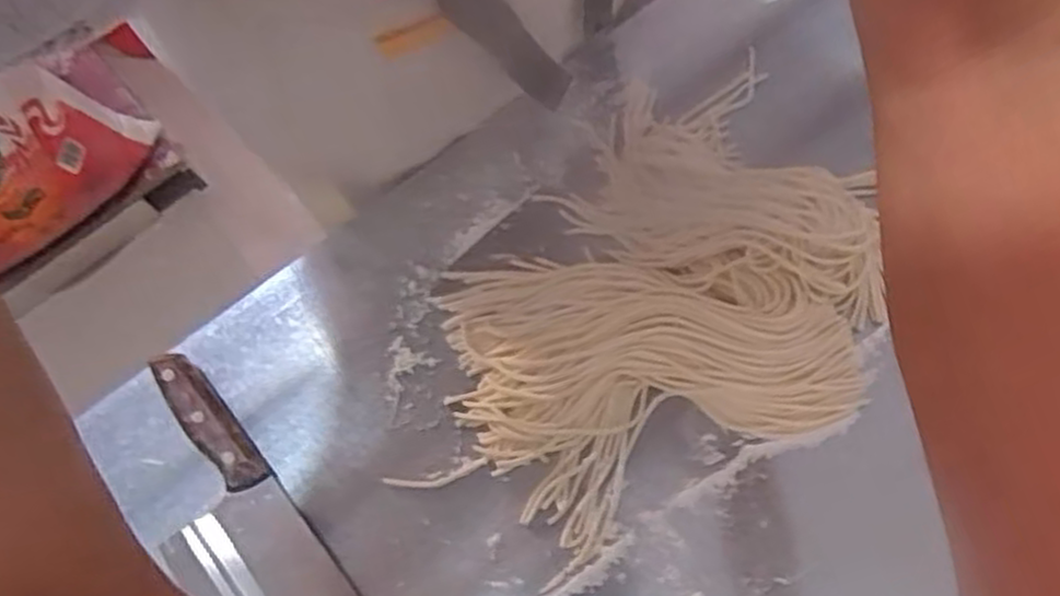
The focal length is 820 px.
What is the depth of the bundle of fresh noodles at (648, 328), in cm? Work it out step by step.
Edges: (752, 92), (386, 481)
Real size ≈ 39.4 cm
Size in the image = sqrt((752 - 386)^2 + (481 - 92)^2) = 534 px
Distance = focal length * real size / size in the image = 820 * 39.4 / 534 = 60.5 cm
